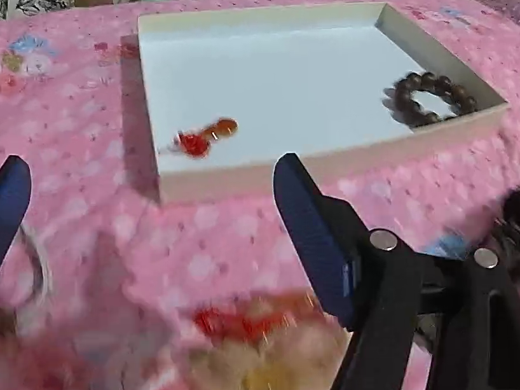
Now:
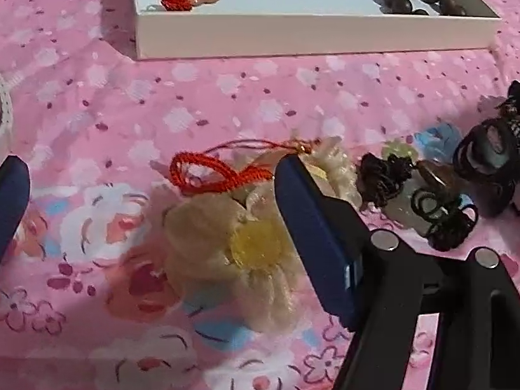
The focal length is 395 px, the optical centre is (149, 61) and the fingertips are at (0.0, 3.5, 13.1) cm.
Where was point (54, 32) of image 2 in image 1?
[82, 179]
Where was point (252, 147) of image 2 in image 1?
[268, 291]
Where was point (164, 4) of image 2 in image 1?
[183, 149]
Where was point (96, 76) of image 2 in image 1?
[124, 227]
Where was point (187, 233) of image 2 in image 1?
[210, 373]
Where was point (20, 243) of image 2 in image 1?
[70, 384]
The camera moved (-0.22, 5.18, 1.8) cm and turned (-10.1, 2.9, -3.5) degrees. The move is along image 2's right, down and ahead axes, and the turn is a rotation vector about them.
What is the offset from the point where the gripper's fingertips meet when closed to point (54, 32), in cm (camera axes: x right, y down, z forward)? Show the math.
Same point in image 1: (82, 179)
Lens distortion: too large to triangulate
Depth ≈ 26.0 cm
Right of the camera = (x - centre x) * depth / focal length = (54 - 149) * 26.0 / 395 = -6.3 cm
Down from the camera = (y - centre y) * depth / focal length = (32 - 61) * 26.0 / 395 = -1.9 cm
Offset = (right, down, depth) - fingertips = (-6.3, -1.9, 26.0) - (0.0, 3.5, 13.1) = (-6.3, -5.4, 12.9) cm
Between the fingers? no
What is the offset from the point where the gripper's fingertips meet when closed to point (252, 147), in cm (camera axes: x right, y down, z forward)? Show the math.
Same point in image 1: (268, 291)
Lens distortion: too large to triangulate
Depth ≈ 19.0 cm
Right of the camera ≈ 5.1 cm
Down from the camera ≈ 4.4 cm
Offset = (right, down, depth) - fingertips = (5.1, 4.4, 19.0) - (0.0, 3.5, 13.1) = (5.1, 0.9, 5.9) cm
Between the fingers? no
